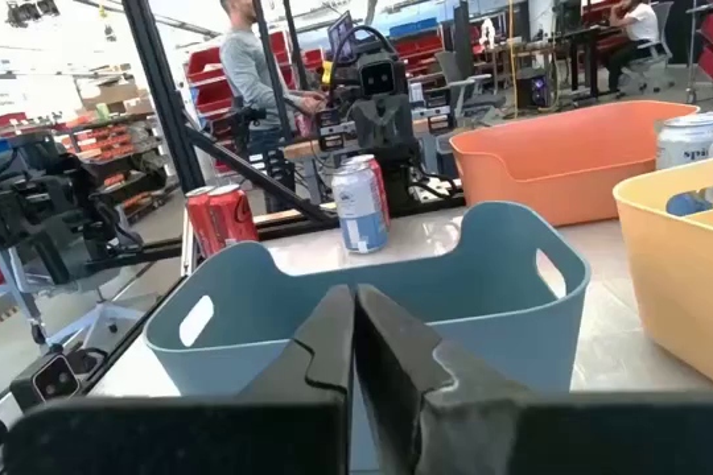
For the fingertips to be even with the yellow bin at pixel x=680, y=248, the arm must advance 14.6 centimetres.
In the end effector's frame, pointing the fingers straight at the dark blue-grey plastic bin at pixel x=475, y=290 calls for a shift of 13.8 centimetres to the right and 12.8 centimetres down.
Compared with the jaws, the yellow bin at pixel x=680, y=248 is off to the right.
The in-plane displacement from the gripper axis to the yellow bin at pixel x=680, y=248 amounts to 21.5 centimetres to the right and 4.2 centimetres down.
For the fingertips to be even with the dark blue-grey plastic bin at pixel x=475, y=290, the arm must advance 25.5 centimetres.
